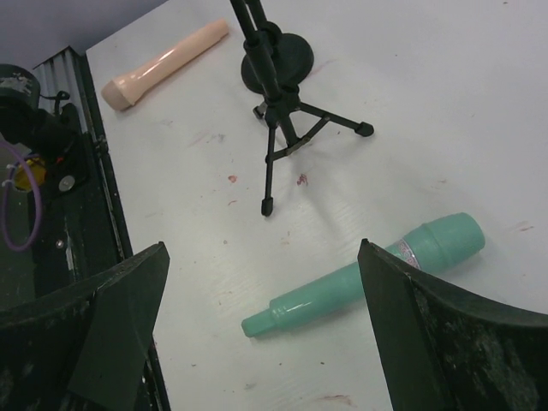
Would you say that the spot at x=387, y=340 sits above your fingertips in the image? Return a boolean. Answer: False.
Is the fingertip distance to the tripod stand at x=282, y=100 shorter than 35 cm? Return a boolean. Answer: true
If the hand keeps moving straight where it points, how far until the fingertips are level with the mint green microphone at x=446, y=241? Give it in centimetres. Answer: The mint green microphone at x=446, y=241: 8.2 cm.
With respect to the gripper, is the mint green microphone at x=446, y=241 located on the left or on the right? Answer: Going by the photo, right.
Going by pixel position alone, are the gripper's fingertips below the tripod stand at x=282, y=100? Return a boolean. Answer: True.
